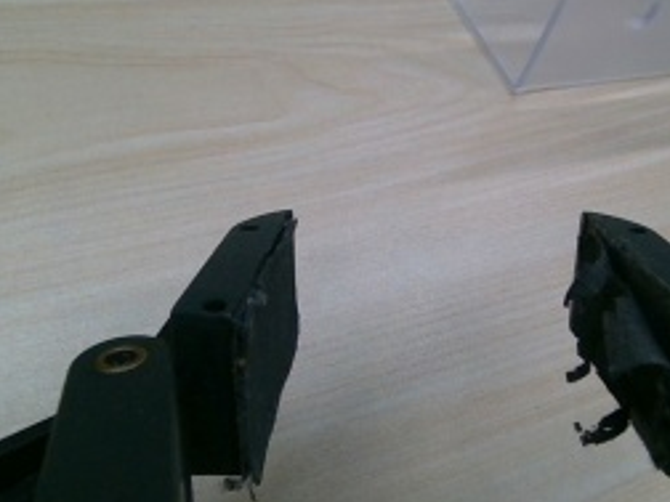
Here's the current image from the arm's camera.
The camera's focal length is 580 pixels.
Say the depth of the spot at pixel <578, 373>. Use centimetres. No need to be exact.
13 cm
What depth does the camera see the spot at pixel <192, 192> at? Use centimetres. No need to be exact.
16 cm
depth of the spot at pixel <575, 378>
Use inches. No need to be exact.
5 in
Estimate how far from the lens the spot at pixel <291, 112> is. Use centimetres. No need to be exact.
18 cm
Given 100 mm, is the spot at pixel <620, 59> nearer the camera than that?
No
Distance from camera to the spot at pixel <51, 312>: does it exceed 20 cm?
No
